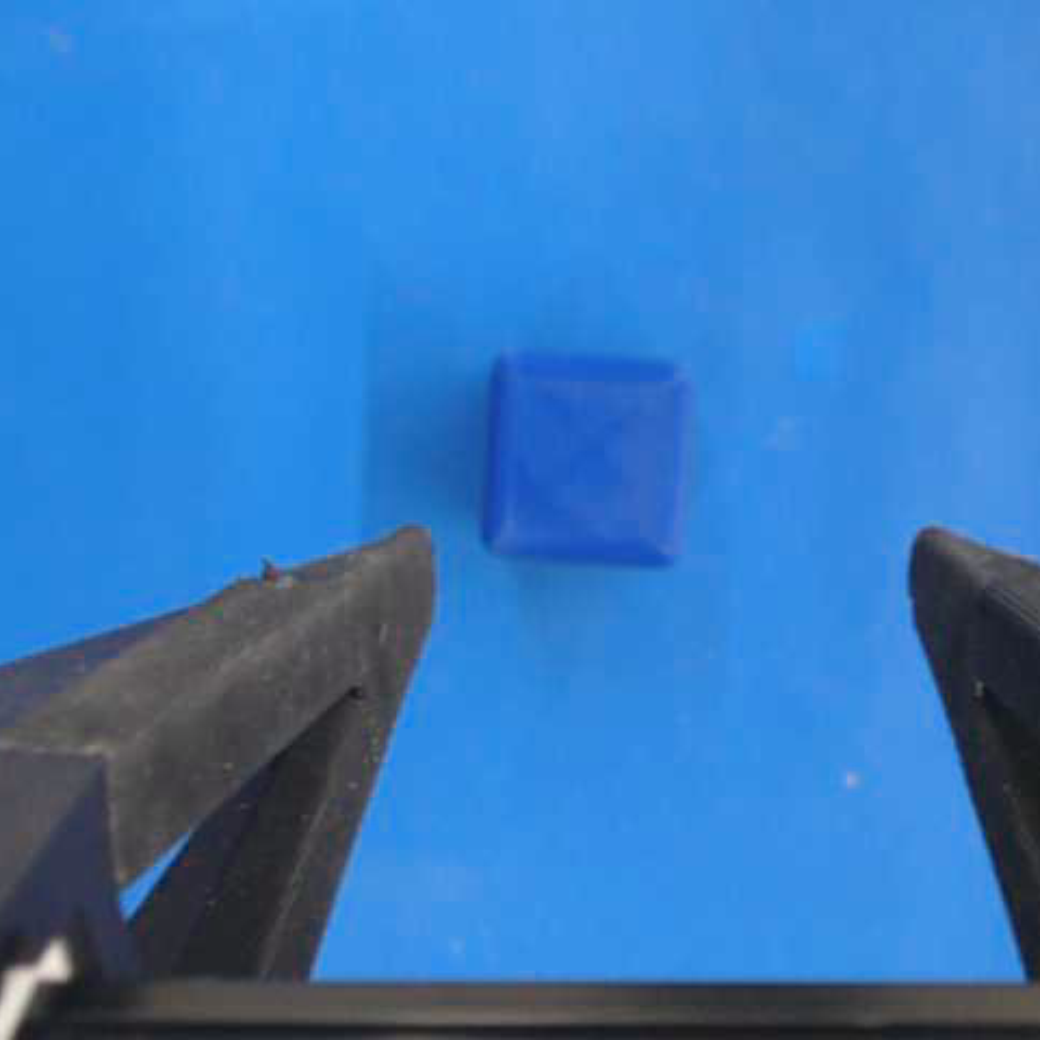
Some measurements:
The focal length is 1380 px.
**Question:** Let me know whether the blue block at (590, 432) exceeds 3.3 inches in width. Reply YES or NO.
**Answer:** NO.

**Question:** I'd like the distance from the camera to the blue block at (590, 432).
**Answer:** Somewhere near 0.25 metres.

